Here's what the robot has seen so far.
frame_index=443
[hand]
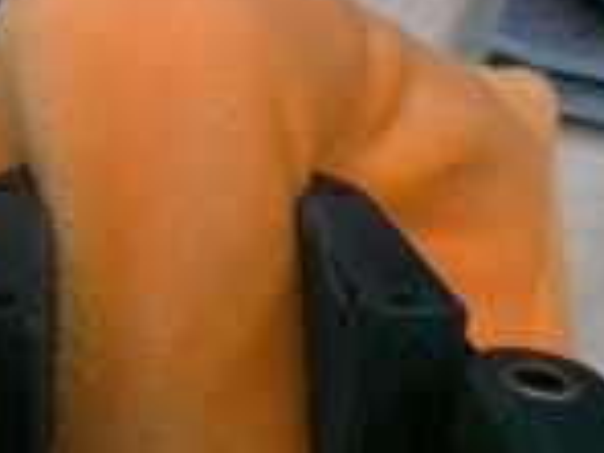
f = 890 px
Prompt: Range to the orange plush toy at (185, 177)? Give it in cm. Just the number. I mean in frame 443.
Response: 9.2

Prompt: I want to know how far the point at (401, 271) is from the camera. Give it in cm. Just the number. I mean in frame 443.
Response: 8.8

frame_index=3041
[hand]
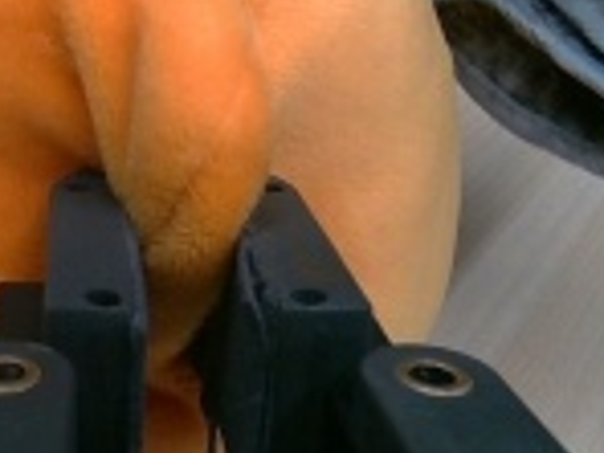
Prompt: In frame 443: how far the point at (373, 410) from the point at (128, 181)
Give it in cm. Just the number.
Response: 3.2

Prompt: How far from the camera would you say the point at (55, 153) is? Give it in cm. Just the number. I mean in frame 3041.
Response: 9.8

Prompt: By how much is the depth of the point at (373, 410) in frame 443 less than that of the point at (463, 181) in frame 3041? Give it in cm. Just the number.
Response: 20.3

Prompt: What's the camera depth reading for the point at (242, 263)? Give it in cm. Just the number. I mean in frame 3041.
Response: 8.7

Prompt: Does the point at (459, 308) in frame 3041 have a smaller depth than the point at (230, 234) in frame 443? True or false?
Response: false

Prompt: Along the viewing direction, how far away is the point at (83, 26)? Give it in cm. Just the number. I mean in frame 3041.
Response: 8.9

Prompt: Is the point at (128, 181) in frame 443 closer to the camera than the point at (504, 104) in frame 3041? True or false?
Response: true

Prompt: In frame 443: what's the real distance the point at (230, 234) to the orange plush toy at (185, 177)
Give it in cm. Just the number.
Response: 0.7

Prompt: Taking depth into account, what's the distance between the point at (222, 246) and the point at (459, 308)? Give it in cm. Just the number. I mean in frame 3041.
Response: 16.3

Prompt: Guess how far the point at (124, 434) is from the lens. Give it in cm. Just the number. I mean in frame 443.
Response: 8.8

